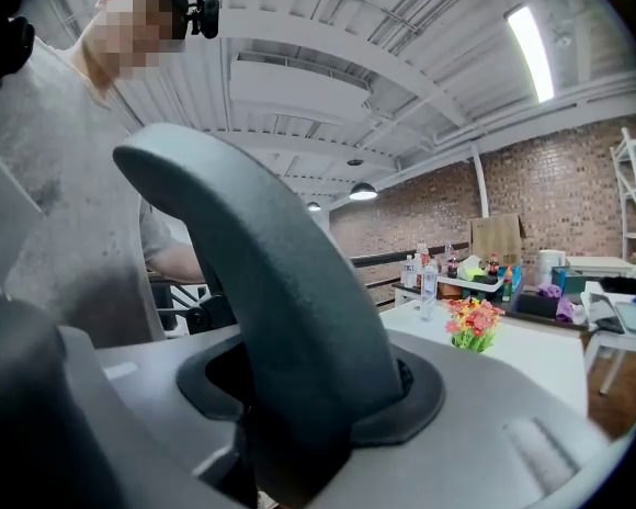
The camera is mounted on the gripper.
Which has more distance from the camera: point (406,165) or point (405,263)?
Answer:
Point (406,165) is deeper.
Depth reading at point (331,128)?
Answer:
Close to 236cm.
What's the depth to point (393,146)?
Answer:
Its depth is about 290cm.
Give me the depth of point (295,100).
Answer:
Roughly 140cm.
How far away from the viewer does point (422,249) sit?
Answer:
Approximately 115cm.
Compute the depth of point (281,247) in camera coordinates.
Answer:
Approximately 8cm.
